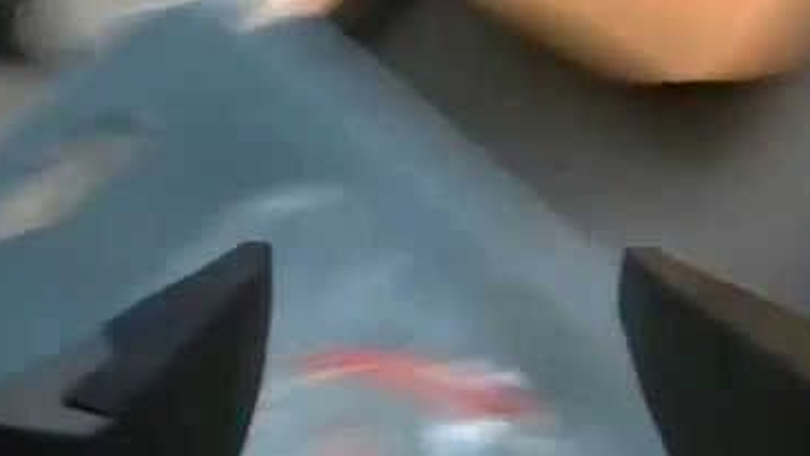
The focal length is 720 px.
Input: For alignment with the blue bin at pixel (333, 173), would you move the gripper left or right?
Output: left
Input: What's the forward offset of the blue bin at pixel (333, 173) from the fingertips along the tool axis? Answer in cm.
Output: 19.0
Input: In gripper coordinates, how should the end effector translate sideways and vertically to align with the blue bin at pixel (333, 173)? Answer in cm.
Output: left by 3.3, down by 5.6
